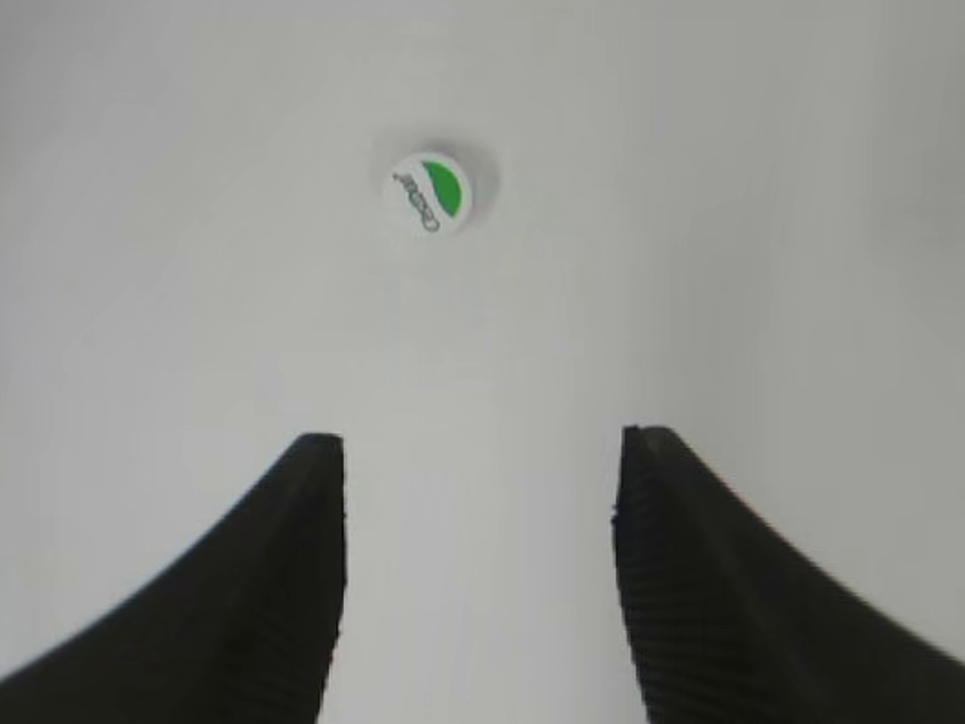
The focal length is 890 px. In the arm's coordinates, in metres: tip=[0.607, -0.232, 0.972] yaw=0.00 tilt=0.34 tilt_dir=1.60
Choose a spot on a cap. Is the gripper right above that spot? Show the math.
Cap: pixel (434, 192)
Going straight down, the gripper lands at: (479, 338)
Gap right in the picture ~ -0.014 m
Gap up in the picture ~ 0.048 m
Picture right, in the arm's axes = (cos(yaw), sin(yaw)) = (cos(0.00), sin(0.00)) = (1.000, 0.000)
Picture up, in the arm's axes = (-sin(yaw), cos(yaw)) = (0.000, 1.000)
Move = gap right * picture right + gap up * picture up = -0.014 * (1.000, 0.000) + 0.048 * (0.000, 1.000) = (-0.014, 0.048) m
Goal = tip + move = (0.607, -0.232) + (-0.014, 0.048) = (0.593, -0.184) m
Distance to move = sqrt((-0.014)**2 + 0.048**2) = 0.050 m
Lined up (within 0.02 m)? 0.050 >= 0.02, so no
